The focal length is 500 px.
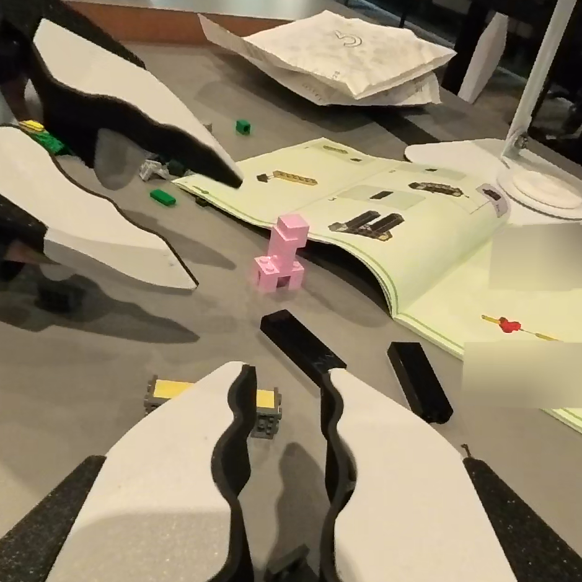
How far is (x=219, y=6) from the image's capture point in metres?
0.702

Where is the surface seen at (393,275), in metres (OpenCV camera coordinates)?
(0.058, -0.005, 0.294)

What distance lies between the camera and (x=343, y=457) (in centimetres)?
9.0

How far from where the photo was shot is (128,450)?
9.0 cm

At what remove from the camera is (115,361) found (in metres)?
0.225

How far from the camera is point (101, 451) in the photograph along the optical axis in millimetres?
184

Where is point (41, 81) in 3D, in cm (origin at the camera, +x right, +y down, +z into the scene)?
(-9.5, -7.5, 21.4)

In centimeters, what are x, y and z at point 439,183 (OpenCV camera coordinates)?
(11.0, -7.2, 39.8)

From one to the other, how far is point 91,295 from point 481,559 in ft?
0.772

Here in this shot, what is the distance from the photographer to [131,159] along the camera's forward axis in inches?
10.09

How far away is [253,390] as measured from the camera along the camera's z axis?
0.124 metres

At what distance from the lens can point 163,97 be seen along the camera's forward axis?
9.09 inches

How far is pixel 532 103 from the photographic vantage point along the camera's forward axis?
510 mm

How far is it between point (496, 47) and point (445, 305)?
2501 millimetres
